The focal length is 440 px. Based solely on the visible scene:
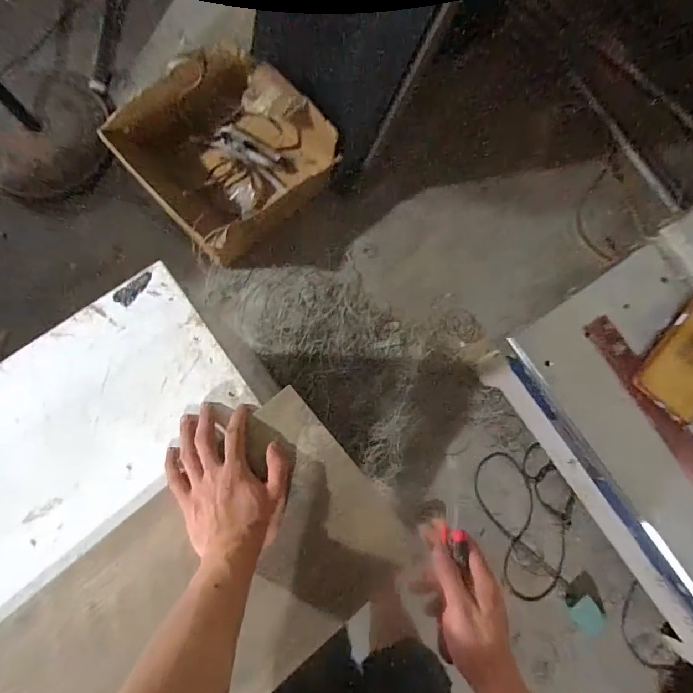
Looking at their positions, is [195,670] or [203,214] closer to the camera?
[195,670]

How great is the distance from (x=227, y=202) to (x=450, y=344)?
32.49 inches

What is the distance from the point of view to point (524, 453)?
1336 mm

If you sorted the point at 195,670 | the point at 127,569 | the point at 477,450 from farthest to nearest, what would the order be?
the point at 477,450
the point at 127,569
the point at 195,670

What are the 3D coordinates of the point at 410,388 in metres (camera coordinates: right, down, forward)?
(0.192, 0.127, 1.329)

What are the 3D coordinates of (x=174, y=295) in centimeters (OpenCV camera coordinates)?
(-21.1, -6.2, 54.1)

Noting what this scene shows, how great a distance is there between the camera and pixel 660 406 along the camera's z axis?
49.0cm

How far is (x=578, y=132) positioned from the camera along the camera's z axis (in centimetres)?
115.0

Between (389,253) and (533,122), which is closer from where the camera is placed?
(533,122)

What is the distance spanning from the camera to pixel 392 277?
142.7 cm

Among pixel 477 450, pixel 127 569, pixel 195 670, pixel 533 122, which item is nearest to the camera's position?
pixel 195 670

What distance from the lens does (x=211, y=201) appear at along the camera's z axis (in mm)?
1368

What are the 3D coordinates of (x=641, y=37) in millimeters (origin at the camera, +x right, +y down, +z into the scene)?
(600, -630, 899)

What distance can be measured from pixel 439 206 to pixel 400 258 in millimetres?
194

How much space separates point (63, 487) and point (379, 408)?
90.9 cm

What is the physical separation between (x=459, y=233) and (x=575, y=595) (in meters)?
1.12

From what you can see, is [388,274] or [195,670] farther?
[388,274]

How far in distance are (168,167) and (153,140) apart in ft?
0.26

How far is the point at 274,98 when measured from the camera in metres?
1.22

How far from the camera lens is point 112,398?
0.53 meters

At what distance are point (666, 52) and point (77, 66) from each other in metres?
1.64

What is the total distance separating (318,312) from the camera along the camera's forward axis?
1326 mm

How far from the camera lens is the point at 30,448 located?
0.51m
